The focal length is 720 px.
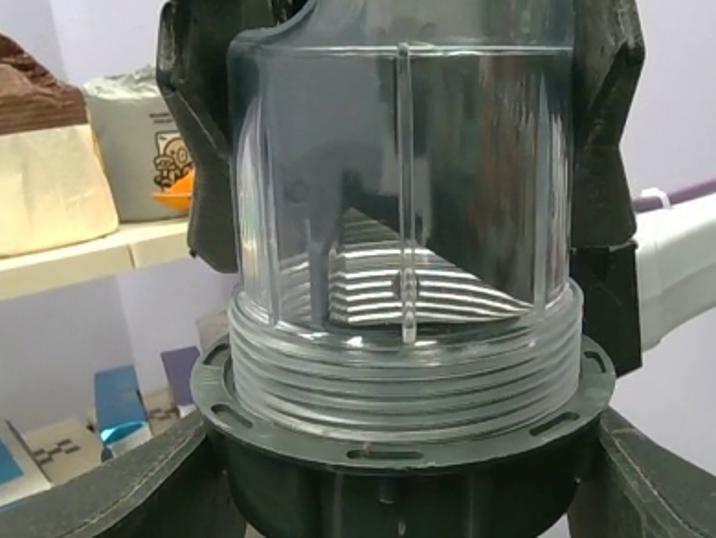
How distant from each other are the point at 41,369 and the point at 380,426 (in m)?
0.849

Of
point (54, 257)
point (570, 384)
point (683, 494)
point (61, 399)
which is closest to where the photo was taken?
point (683, 494)

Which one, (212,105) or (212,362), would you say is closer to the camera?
(212,105)

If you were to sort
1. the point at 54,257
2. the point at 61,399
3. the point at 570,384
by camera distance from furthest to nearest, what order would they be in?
1. the point at 61,399
2. the point at 54,257
3. the point at 570,384

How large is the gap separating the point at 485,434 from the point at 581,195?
0.177 ft

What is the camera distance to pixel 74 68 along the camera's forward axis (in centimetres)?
91.8

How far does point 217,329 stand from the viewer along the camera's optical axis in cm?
72.8

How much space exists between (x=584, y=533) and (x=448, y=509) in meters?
0.036

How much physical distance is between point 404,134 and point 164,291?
87.3cm

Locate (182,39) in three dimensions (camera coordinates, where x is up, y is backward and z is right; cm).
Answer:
(2.9, -9.7, -2.2)

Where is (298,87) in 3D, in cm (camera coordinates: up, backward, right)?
(2.3, -9.3, -0.7)

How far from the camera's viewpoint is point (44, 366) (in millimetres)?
862

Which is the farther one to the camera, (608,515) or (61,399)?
(61,399)

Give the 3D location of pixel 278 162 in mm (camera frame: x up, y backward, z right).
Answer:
(14, -96, -10)

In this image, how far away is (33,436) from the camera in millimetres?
750

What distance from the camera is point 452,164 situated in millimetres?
91

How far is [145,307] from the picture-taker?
947 mm

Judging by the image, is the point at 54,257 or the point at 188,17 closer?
the point at 188,17

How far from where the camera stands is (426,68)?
88 millimetres

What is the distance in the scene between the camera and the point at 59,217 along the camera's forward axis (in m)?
0.569

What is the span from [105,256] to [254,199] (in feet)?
1.554

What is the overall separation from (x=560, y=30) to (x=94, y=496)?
0.281 ft

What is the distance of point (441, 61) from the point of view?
3.47 inches
